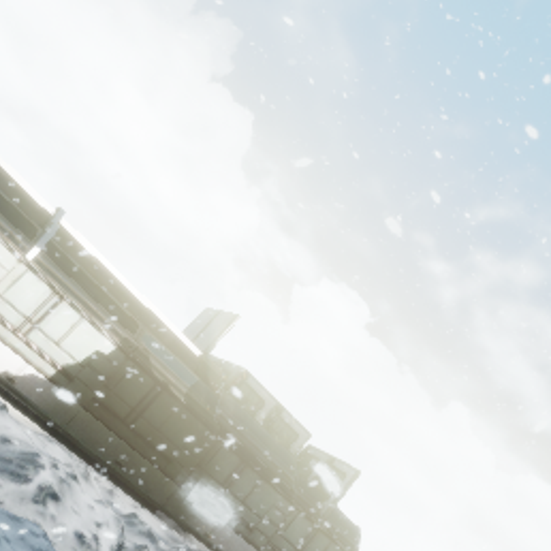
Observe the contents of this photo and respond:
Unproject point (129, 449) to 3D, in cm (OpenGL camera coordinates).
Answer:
(-393, -489, -1858)

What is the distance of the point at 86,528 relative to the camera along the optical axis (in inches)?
496

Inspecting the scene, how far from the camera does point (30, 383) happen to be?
57.4 ft

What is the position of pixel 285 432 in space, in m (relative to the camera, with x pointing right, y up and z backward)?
(0.40, -5.51, -22.86)

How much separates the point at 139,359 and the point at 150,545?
18.6 feet

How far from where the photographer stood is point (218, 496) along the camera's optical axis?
1974 centimetres

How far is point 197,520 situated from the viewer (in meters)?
19.5

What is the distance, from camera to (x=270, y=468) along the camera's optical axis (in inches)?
782

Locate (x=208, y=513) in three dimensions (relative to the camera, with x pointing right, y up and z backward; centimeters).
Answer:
(-192, -714, -1961)

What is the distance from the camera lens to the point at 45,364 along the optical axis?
17.6m

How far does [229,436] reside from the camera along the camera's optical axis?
20300mm

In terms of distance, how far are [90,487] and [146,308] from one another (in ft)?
22.6

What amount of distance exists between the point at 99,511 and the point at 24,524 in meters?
2.68

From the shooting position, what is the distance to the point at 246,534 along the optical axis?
20168 mm

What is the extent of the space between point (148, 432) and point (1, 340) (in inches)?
177

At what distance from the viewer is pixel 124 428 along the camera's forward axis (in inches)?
729

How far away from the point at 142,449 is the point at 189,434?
4.50 ft
